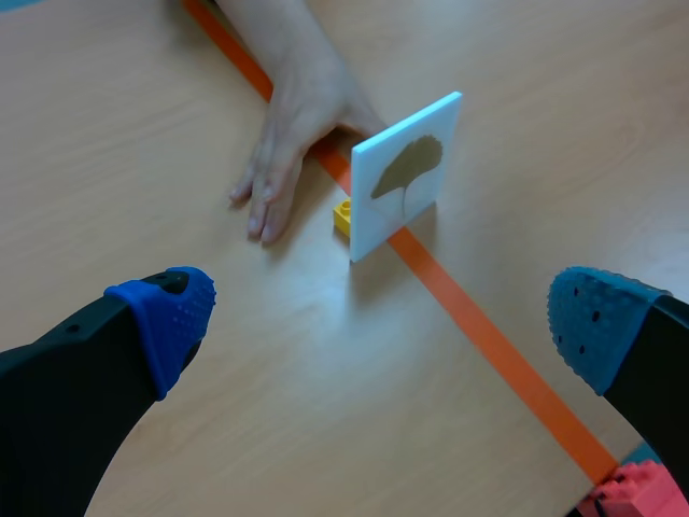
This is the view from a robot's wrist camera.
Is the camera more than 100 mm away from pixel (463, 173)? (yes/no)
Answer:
yes
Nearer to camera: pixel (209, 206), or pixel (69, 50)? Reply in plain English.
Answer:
For pixel (209, 206) versus pixel (69, 50), closer to the camera is pixel (209, 206).
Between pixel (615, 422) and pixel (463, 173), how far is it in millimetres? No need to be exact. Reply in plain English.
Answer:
The direct distance between pixel (463, 173) and pixel (615, 422) works out to 202 mm.
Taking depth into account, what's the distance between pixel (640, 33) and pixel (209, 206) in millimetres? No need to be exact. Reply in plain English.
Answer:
Measured in 3D, the distance from pixel (640, 33) to pixel (209, 206) is 459 mm.
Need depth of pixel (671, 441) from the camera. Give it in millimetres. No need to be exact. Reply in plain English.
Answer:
The range from the camera to pixel (671, 441) is 78 mm.
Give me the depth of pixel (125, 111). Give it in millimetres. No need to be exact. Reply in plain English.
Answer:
The depth at pixel (125, 111) is 377 mm.
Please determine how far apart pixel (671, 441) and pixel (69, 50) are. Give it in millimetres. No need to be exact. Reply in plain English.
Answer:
The distance of pixel (671, 441) from pixel (69, 50) is about 541 mm.
